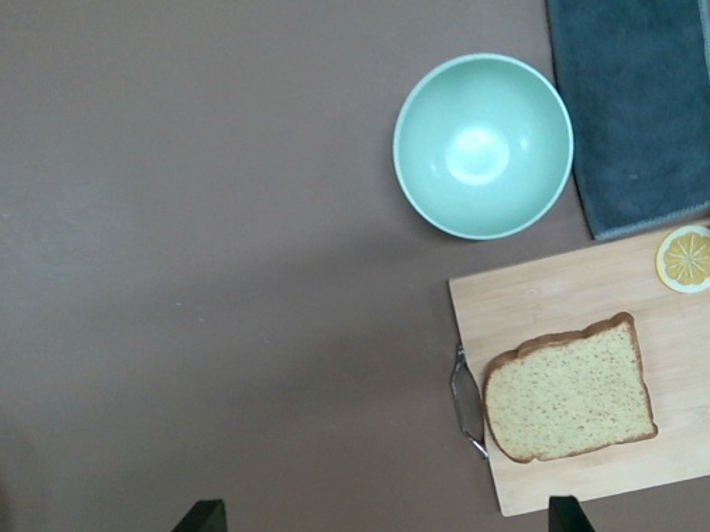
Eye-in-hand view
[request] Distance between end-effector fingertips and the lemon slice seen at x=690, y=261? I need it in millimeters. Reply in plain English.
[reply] The Euclidean distance from the gripper fingertips to the lemon slice seen at x=690, y=261 is 393 mm.
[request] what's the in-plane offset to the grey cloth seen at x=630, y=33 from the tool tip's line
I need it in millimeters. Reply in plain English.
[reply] Aligning the claw with the grey cloth seen at x=630, y=33 in the gripper's frame takes 176 mm to the right and 245 mm up.
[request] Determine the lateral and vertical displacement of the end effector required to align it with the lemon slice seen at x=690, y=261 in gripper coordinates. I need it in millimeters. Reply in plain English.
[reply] The alignment correction needed for the lemon slice seen at x=690, y=261 in the end effector's frame is 239 mm to the right and 63 mm up.
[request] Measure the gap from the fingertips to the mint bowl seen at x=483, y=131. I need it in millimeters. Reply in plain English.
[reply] Right now, the mint bowl seen at x=483, y=131 is 347 mm from the gripper tips.
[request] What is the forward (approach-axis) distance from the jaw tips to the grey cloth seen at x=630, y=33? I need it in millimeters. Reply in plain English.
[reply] The approach depth from the fingertips to the grey cloth seen at x=630, y=33 is about 295 mm.
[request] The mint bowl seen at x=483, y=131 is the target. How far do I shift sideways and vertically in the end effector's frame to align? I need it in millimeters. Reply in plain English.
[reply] To line the gripper up with the mint bowl seen at x=483, y=131 in its own frame, it should move 60 mm to the right and 168 mm up.
